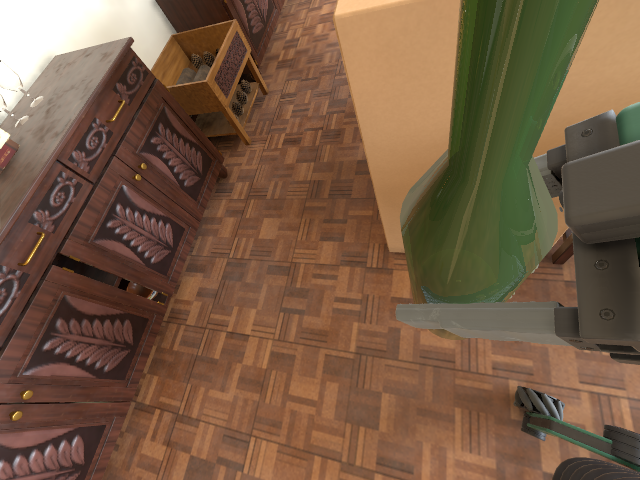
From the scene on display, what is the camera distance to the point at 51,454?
3.219 feet

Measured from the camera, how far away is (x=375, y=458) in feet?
3.357

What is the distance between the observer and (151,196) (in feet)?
4.255

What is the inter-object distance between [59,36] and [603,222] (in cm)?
197.1

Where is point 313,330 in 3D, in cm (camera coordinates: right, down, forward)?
(-2.7, 37.5, 127.5)

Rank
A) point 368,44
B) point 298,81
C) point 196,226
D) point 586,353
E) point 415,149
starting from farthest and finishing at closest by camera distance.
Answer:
point 298,81 → point 196,226 → point 586,353 → point 415,149 → point 368,44

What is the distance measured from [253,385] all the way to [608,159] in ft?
4.404

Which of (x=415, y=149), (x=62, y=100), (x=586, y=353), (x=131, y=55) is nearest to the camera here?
(x=415, y=149)

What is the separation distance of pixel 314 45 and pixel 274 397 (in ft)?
7.284

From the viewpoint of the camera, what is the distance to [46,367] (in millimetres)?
959

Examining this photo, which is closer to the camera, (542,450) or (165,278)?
(542,450)

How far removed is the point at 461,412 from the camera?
1010 mm

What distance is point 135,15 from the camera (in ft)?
5.534

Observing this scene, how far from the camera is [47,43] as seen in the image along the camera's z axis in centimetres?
131.2

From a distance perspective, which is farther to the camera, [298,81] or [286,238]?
[298,81]

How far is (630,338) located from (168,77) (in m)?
2.235

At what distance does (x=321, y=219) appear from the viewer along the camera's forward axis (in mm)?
1507

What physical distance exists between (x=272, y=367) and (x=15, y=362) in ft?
2.611

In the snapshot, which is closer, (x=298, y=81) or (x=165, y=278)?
(x=165, y=278)

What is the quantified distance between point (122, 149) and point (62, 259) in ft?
1.977

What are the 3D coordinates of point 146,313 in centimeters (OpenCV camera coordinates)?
(-73.5, 31.2, 130.4)

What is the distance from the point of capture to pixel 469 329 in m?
0.172

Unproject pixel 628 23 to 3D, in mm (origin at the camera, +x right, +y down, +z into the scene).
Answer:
(443, -311, 442)
